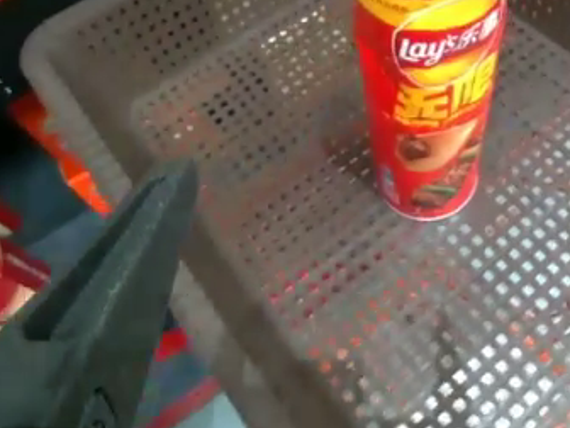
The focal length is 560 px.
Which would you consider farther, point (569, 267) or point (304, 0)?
point (304, 0)

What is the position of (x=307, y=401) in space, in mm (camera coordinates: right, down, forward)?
(14, 109, 327)

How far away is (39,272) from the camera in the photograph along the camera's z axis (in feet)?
2.414

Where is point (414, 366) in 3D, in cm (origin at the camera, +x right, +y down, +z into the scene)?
(7.9, 9.3, 33.3)

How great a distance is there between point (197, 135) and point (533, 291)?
27.3cm

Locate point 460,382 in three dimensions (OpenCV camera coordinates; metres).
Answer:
(0.105, 0.101, 0.323)

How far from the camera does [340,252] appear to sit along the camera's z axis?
1.247 ft

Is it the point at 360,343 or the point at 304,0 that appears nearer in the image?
the point at 360,343

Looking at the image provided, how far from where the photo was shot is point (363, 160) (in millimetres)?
409

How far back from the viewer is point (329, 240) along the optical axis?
385mm

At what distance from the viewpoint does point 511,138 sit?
392 mm

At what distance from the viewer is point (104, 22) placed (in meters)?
0.424

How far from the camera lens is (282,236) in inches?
15.43

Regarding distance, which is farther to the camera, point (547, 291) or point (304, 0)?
point (304, 0)

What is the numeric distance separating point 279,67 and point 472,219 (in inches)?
8.12

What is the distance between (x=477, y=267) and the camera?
0.356m

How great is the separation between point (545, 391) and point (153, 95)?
362 mm

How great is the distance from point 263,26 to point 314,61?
6.0 centimetres

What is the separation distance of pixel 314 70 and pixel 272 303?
0.198 m

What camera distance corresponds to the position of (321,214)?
395 millimetres

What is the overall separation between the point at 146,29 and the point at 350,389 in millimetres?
306
